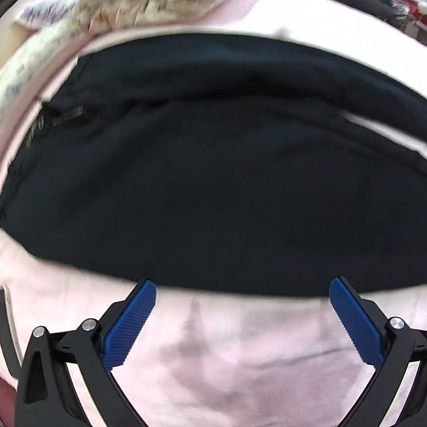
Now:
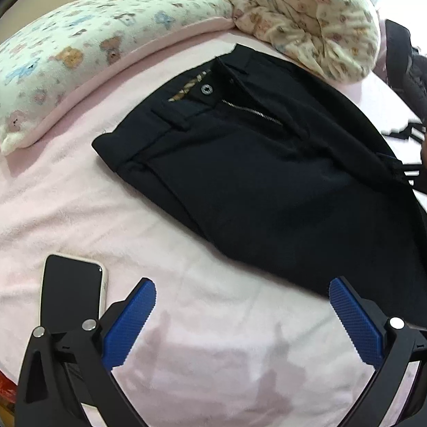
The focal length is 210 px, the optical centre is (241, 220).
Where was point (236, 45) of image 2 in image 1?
[79, 59]
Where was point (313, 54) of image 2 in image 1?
[158, 9]
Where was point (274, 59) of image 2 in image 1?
[111, 44]
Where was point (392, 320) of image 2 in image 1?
on the gripper
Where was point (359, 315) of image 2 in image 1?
on the gripper
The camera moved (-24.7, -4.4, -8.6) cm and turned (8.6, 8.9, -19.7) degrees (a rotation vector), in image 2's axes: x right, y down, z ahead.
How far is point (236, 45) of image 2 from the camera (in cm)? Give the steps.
Same point in image 1: (79, 59)
Lens distortion: too large to triangulate
Depth ≈ 34.3 cm
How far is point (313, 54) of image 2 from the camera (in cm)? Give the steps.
Same point in image 1: (158, 9)
Lens distortion: too large to triangulate
Depth ≈ 39.3 cm
